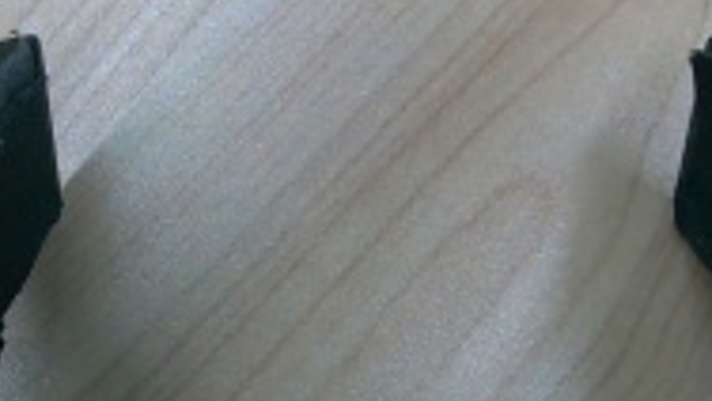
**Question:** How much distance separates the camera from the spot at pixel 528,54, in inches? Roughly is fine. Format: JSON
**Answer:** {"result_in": 4}

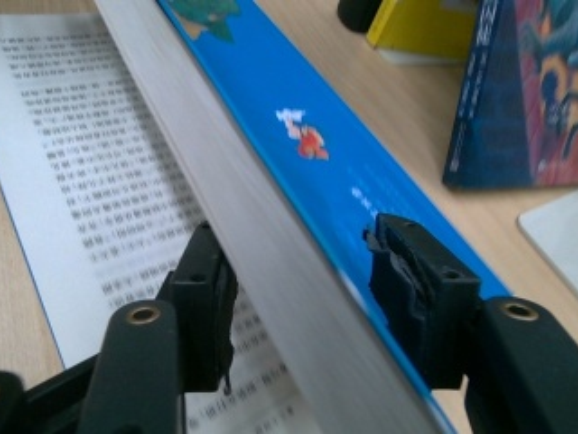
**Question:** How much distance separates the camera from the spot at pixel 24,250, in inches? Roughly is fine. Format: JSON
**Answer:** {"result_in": 6}

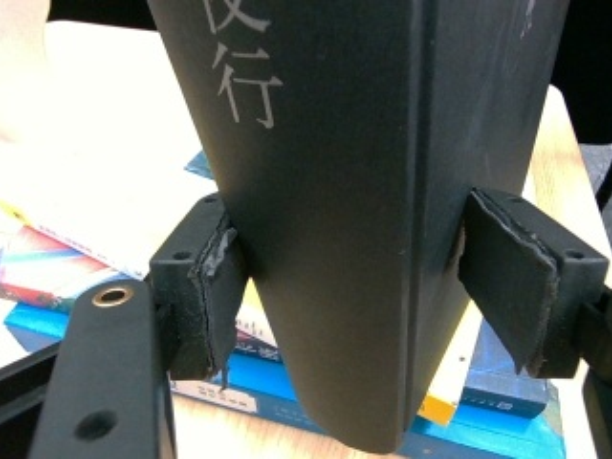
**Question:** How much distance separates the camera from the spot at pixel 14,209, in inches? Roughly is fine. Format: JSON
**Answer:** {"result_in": 8}

